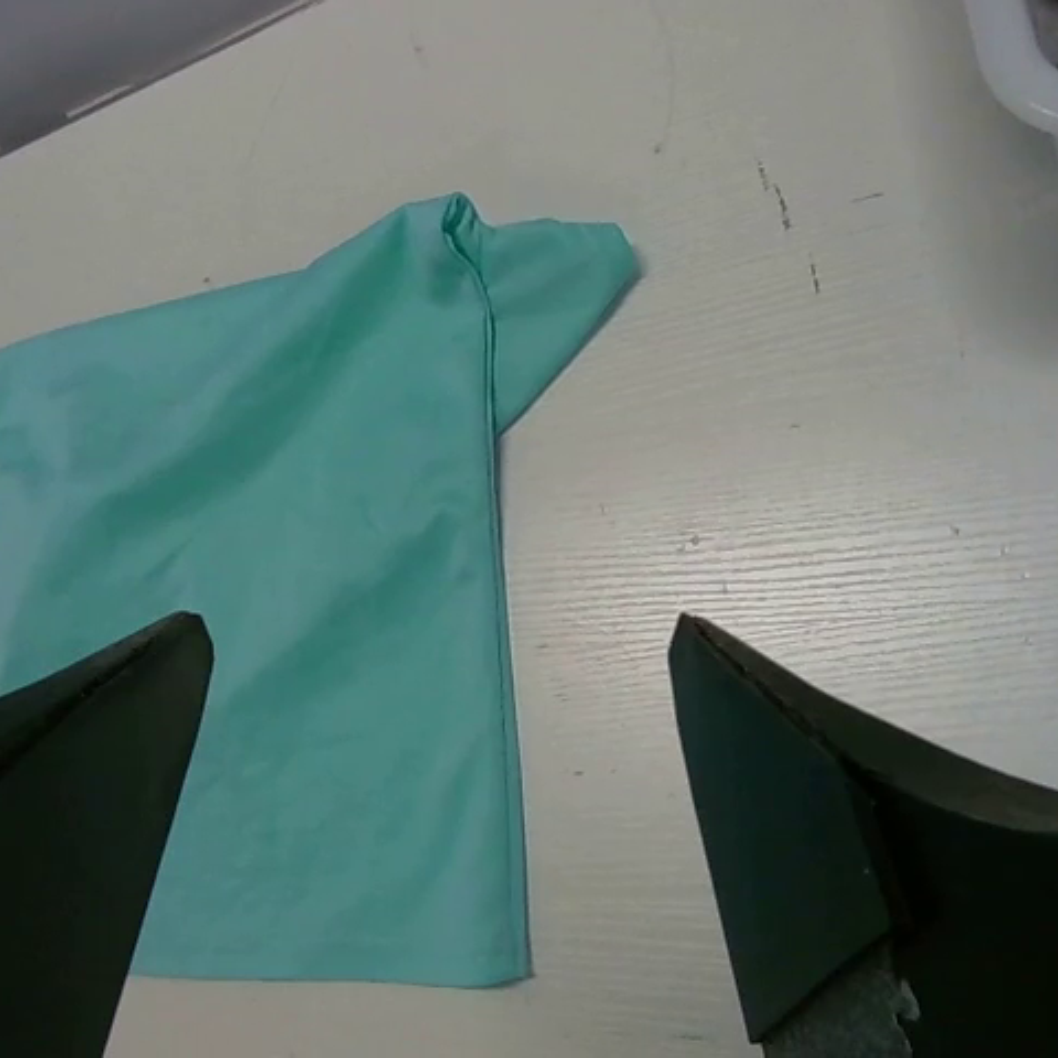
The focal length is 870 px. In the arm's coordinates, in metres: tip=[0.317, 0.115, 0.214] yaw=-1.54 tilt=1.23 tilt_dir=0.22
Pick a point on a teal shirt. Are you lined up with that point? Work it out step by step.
Teal shirt: at (261, 457)
Where the gripper would land if it went straight down: (701, 728)
Offset right in the picture ≈ -0.215 m
Offset up in the picture ≈ 0.144 m
Picture right, in the arm's axes = (cos(yaw), sin(yaw)) = (cos(-1.54), sin(-1.54)) = (0.031, -1.000)
Picture up, in the arm's axes = (-sin(yaw), cos(yaw)) = (1.000, 0.031)
Move = offset right × picture right + offset up × picture up = -0.215 × (0.031, -1.000) + 0.144 × (1.000, 0.031) = (0.137, 0.219) m
Goal = tip + move = (0.317, 0.115) + (0.137, 0.219) = (0.454, 0.334) m
Length of the move = √(0.137² + 0.219²) = 0.258 m
Lined up (within 0.02 m)? 0.258 ≥ 0.02, so no
